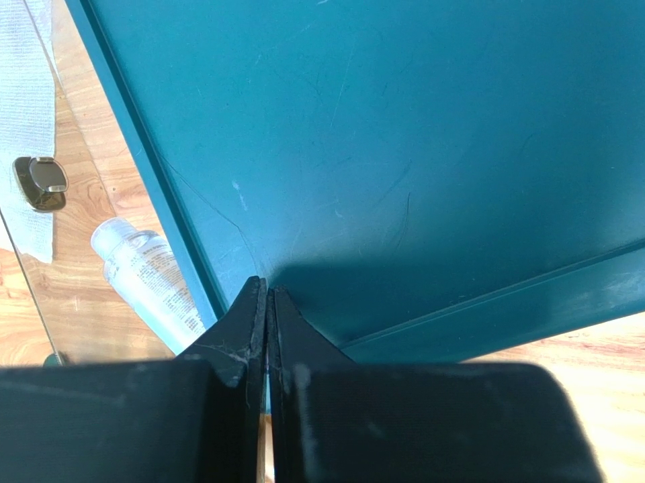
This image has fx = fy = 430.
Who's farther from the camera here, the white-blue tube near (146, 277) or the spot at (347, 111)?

The white-blue tube near (146, 277) is farther.

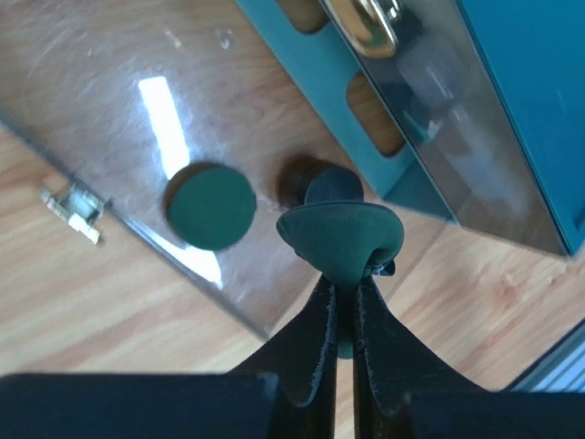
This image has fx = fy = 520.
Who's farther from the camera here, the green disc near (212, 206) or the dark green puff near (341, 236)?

The green disc is farther.

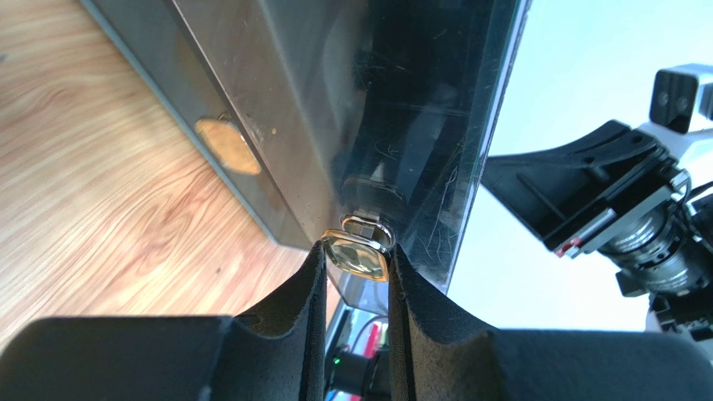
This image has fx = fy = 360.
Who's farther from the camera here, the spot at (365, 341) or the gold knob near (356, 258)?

The spot at (365, 341) is farther.

